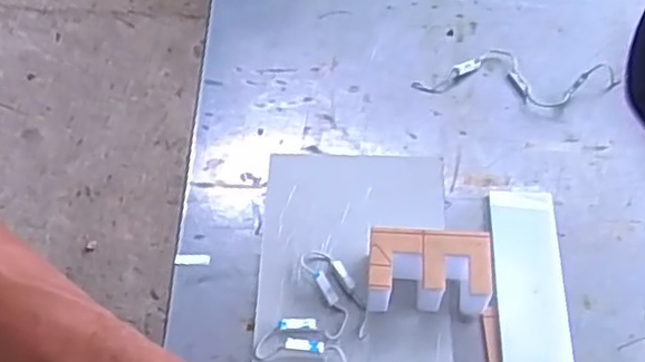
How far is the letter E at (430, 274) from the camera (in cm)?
51.1
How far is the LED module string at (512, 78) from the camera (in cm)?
62.4
